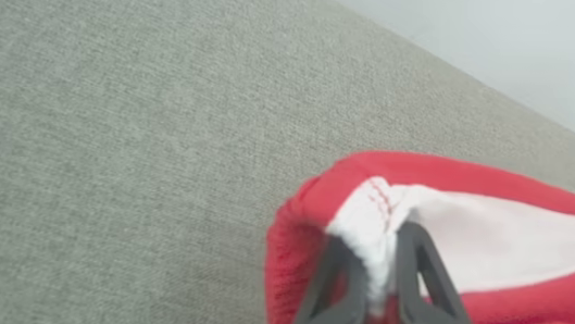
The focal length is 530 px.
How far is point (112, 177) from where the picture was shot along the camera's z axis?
0.160m

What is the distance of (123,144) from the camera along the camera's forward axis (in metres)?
0.170

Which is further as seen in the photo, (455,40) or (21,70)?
(455,40)

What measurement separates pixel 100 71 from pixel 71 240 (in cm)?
6.7

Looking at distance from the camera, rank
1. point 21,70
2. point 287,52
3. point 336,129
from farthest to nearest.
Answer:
point 287,52 > point 336,129 > point 21,70

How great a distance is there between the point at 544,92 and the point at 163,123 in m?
0.494

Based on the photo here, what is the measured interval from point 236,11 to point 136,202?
0.128 meters

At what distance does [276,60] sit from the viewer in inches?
9.48

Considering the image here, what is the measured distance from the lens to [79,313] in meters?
0.131

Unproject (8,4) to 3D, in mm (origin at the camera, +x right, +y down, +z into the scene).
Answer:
(-90, -51, 188)

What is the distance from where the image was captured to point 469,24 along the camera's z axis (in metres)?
0.511

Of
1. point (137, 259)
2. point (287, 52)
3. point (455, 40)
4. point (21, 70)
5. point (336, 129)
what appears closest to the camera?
point (137, 259)

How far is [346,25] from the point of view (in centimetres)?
30.8

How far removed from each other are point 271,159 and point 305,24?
0.368 feet

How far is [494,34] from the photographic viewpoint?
514 millimetres

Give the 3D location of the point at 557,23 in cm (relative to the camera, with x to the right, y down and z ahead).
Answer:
(26.5, -13.8, 50.0)

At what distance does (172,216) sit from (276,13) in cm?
14.9

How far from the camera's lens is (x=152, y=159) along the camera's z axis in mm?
171

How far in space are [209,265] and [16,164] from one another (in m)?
0.057

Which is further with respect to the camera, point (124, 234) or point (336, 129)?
point (336, 129)

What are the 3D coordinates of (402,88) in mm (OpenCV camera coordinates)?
(62, -40, 282)

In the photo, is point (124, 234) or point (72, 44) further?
point (72, 44)

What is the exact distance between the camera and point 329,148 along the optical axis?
215mm
